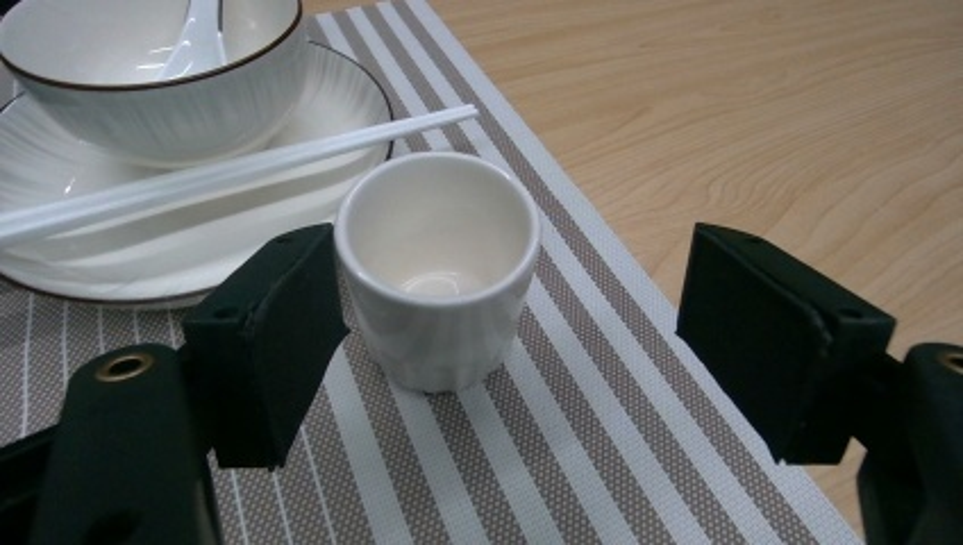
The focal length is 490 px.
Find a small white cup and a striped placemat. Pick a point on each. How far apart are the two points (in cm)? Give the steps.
Small white cup: pixel (437, 225), depth ~ 19.8 cm
Striped placemat: pixel (600, 448), depth ~ 18.3 cm
Difference across the image ~ 10.5 cm
Depth difference = 19.8 - 18.3 = 1.5 cm
Distance = sqrt(difference across the image**2 + depth difference**2) = sqrt(10.5**2 + 1.5**2) = 10.6 cm
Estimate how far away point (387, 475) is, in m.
0.173
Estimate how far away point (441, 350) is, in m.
0.161
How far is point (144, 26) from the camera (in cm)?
23.4
